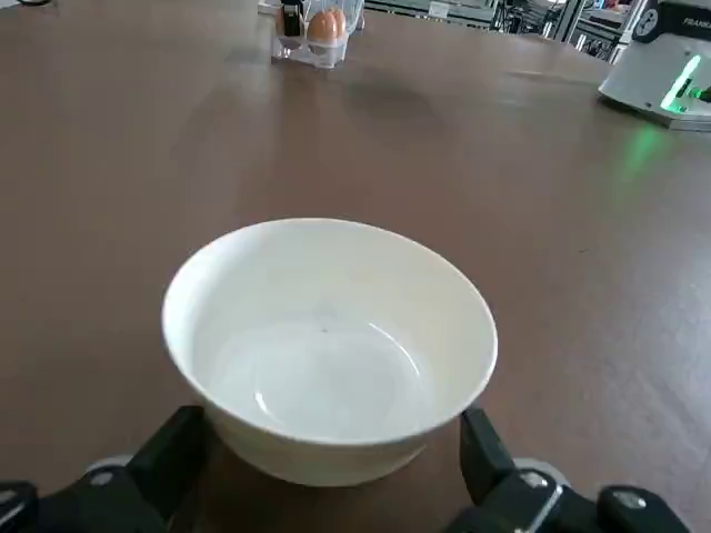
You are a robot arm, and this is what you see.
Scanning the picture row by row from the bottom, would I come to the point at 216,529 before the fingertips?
yes
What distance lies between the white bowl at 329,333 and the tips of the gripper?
48 millimetres
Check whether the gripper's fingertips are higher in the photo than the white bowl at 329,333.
no
